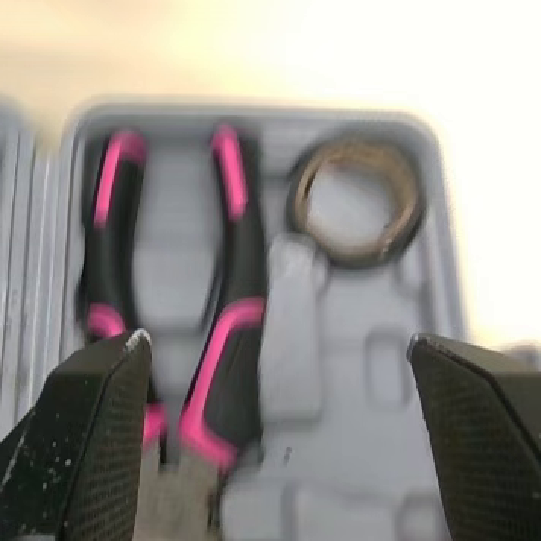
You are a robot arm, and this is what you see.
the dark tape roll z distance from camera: 19.2 centimetres
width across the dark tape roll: 4.3 centimetres
